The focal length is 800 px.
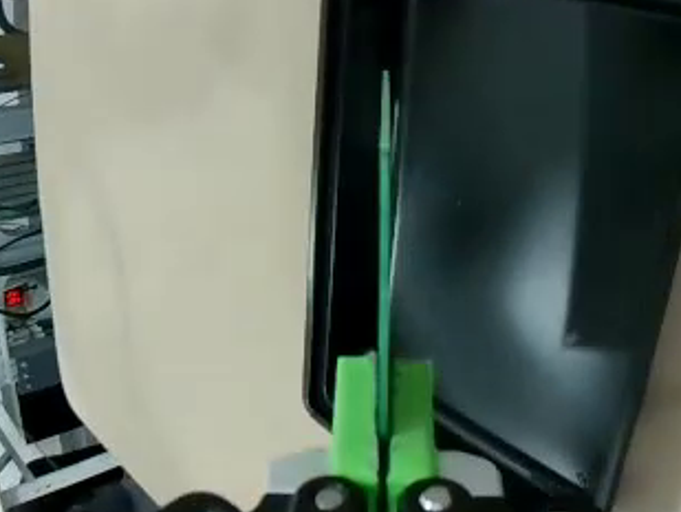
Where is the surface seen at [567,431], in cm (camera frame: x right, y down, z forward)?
(7.5, 5.9, 25.2)

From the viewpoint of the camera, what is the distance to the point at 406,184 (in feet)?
0.93

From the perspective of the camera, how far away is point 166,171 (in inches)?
16.73

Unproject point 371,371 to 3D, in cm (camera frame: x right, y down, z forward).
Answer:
(0.6, 2.1, 14.2)

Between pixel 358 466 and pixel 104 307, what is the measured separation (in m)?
0.45

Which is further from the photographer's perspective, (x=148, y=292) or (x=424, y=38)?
(x=148, y=292)

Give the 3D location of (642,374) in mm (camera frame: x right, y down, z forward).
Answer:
(80, 32, 198)

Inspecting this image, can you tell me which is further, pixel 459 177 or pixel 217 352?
pixel 217 352

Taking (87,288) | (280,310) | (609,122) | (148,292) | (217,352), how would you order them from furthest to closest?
(87,288) → (148,292) → (217,352) → (280,310) → (609,122)

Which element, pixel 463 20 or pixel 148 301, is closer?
pixel 463 20

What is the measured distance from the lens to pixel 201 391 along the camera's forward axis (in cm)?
45.3

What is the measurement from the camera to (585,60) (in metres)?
0.21

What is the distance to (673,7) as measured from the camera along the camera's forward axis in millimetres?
176

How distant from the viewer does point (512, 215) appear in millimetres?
250

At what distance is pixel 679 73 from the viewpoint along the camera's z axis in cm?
19.3

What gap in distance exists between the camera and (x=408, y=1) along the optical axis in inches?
10.18

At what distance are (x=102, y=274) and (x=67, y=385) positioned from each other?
182 millimetres

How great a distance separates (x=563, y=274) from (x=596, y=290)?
0.49 inches

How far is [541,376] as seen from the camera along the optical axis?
0.844 ft

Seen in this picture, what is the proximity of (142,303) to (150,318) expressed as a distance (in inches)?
0.45

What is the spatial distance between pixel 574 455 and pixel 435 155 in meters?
0.11

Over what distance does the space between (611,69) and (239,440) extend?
303mm

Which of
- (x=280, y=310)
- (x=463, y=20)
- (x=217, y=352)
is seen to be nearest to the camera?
(x=463, y=20)
